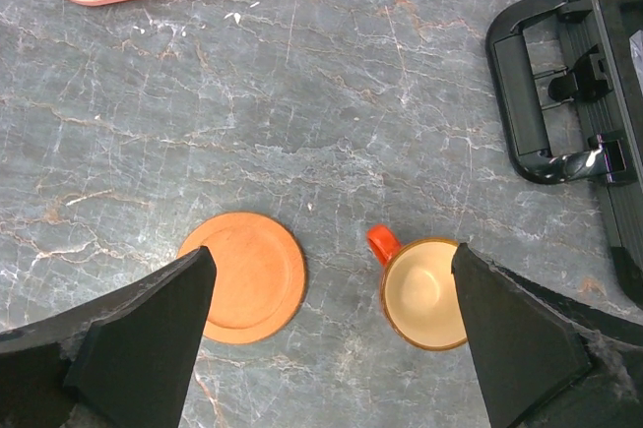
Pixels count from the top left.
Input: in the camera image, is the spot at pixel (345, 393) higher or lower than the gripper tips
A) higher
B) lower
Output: B
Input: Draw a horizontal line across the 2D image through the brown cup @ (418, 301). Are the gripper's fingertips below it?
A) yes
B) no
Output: B
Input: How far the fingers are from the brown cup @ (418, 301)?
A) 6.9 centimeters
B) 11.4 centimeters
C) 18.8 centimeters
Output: B
